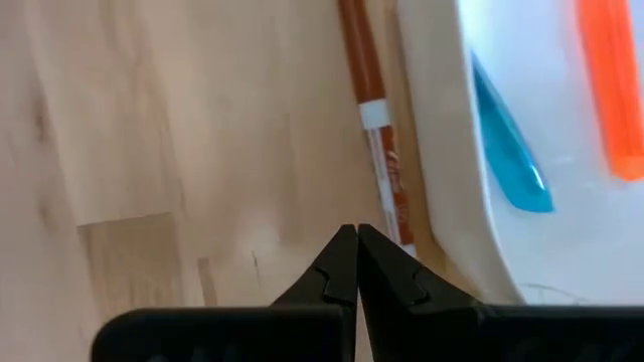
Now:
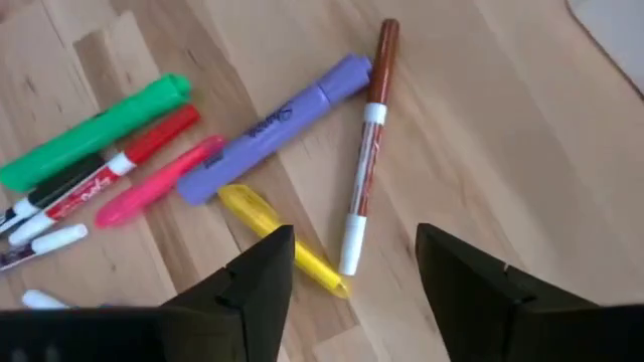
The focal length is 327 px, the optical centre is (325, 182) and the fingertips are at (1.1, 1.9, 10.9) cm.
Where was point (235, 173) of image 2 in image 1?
out of view
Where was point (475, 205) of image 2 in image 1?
[148, 94]
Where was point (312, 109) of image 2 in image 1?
out of view
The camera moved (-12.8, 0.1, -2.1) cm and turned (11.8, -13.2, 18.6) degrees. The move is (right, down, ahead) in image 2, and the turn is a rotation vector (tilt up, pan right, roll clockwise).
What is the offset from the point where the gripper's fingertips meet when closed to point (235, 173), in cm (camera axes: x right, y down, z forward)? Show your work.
Same point in image 1: out of view, so can't triangulate
Estimated depth ≈ 17.6 cm
Right of the camera = (x - centre x) × depth / focal length = (235 - 325) × 17.6 / 327 = -4.8 cm
Down from the camera = (y - centre y) × depth / focal length = (173 - 182) × 17.6 / 327 = -0.5 cm
From the fingertips = (right, down, depth) - fingertips = (-4.8, -0.5, 17.6) - (1.1, 1.9, 10.9) = (-5.9, -2.4, 6.7) cm
If I closed now, would that point be between the fingertips? no
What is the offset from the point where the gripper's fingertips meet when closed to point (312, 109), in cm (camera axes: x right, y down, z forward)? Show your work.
Same point in image 1: out of view, so can't triangulate
Estimated depth ≈ 17.0 cm
Right of the camera = (x - centre x) × depth / focal length = (312 - 325) × 17.0 / 327 = -0.7 cm
Down from the camera = (y - centre y) × depth / focal length = (109 - 182) × 17.0 / 327 = -3.8 cm
From the fingertips = (right, down, depth) - fingertips = (-0.7, -3.8, 17.0) - (1.1, 1.9, 10.9) = (-1.8, -5.7, 6.1) cm
If I closed now, would that point be between the fingertips? no
